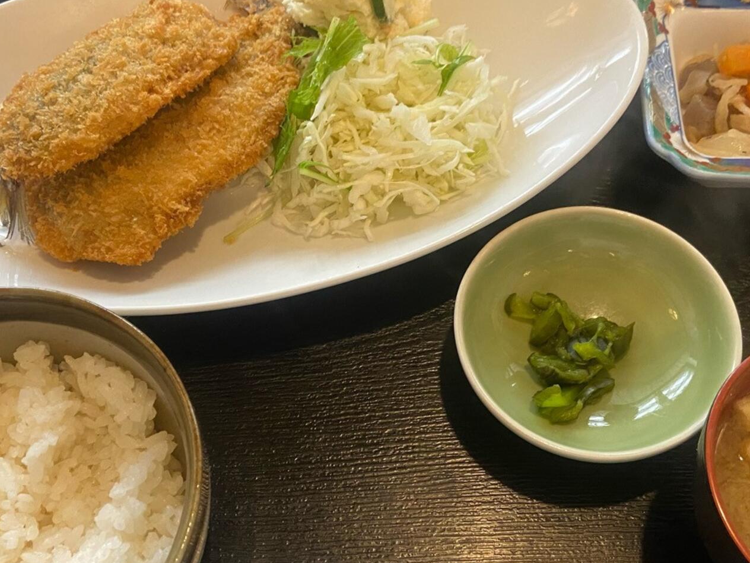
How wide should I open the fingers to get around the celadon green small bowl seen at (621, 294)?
About 100 mm
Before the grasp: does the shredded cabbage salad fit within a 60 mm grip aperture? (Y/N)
N
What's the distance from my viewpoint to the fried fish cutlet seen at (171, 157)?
About 310 mm
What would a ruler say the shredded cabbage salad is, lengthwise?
About 121 mm
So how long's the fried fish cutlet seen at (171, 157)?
About 120 mm
